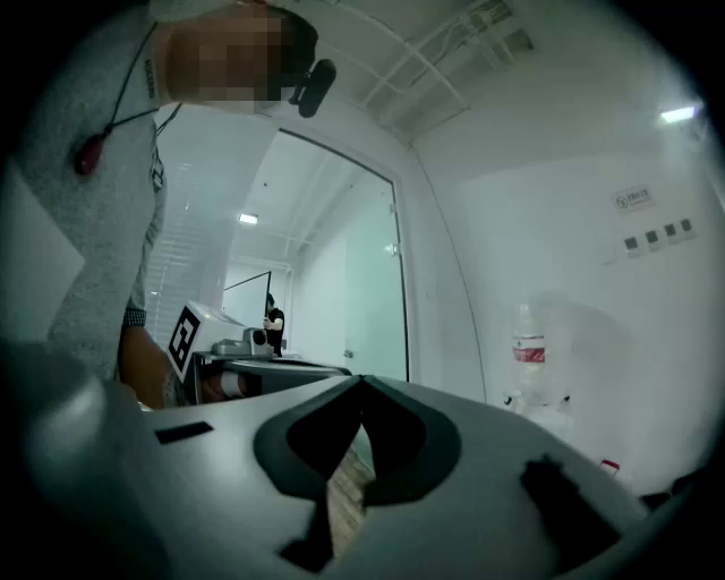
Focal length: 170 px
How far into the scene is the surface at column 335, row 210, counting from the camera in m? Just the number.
2.81
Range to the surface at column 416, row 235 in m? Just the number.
1.12
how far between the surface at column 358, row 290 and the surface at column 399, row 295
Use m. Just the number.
0.55
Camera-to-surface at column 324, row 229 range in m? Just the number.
3.04
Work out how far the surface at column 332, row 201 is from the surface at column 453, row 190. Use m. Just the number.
2.18
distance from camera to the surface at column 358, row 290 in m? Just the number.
1.50
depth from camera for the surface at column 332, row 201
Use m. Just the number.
2.72
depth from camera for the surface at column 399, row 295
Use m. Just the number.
1.02
